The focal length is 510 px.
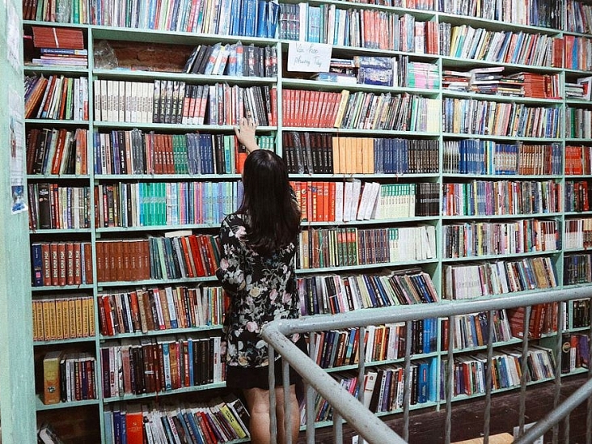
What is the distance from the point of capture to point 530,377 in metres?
3.58

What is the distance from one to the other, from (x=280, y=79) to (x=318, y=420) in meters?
1.99

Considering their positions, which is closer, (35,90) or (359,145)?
(35,90)

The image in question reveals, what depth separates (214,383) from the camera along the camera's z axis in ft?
9.10

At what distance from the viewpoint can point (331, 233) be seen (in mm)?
3008

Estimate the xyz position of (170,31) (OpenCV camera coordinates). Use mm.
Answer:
(-645, -976, 2657)

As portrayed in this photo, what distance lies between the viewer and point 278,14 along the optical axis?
112 inches

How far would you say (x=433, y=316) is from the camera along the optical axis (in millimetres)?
1539

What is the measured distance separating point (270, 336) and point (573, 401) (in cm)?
102

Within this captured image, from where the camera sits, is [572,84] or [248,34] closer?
[248,34]

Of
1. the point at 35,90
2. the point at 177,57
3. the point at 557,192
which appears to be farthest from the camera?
the point at 557,192

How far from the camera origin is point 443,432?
118 inches

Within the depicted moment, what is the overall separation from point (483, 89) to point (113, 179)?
241 centimetres

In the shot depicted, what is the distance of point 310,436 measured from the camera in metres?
1.08

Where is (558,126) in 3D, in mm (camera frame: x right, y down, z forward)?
(1902, -692, 3644)

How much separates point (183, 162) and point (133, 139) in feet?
0.88

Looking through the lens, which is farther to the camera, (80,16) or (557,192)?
(557,192)

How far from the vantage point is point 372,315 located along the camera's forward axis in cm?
143

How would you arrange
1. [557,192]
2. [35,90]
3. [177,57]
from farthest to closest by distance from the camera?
[557,192] → [177,57] → [35,90]

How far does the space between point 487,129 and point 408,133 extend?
0.64 m

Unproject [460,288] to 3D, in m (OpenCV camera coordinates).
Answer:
(1.09, 0.44, 3.37)

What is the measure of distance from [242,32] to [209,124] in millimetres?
531

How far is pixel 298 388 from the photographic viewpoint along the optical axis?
87.8 inches
